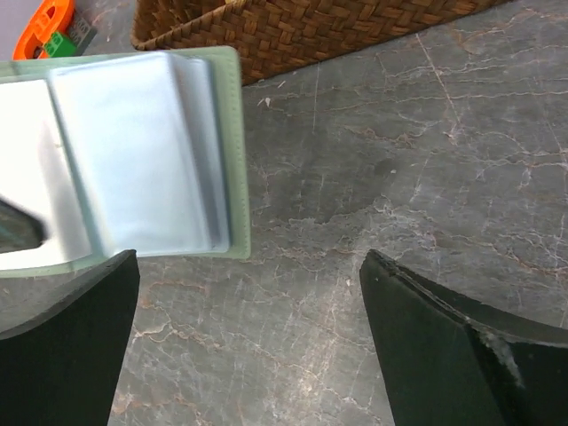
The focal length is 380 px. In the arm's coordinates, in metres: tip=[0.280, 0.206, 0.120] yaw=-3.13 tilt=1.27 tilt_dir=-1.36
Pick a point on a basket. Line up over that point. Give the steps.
Basket: pixel (285, 35)
Going straight down, the gripper lands at: (344, 289)
Offset right in the image ~ -0.014 m
Offset up in the image ~ 0.170 m
Image right, in the arm's axes = (cos(yaw), sin(yaw)) = (cos(-3.13), sin(-3.13)) = (-1.000, -0.012)
Image up, in the arm's axes = (-sin(yaw), cos(yaw)) = (0.012, -1.000)
Move = offset right * image right + offset up * image up = -0.014 * (-1.000, -0.012) + 0.170 * (0.012, -1.000) = (0.016, -0.170) m
New position = tip + move = (0.280, 0.206) + (0.016, -0.170) = (0.296, 0.036) m
Length of the move = sqrt(0.016**2 + (-0.170)**2) = 0.171 m
Already lined up (within 0.02 m)? 0.171 >= 0.02, so no
